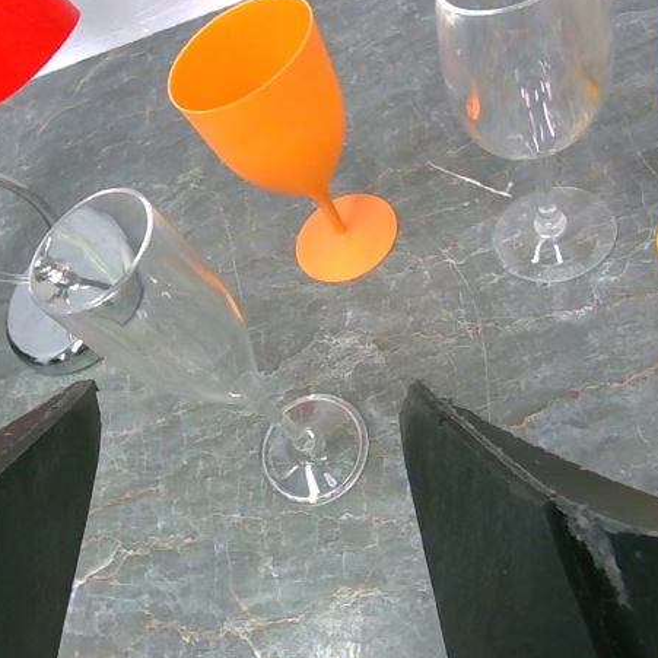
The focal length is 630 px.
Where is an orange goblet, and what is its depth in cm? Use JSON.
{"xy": [266, 31], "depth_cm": 34.8}
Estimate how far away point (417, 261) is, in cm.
40.8
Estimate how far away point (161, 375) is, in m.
0.242
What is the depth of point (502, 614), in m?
0.090
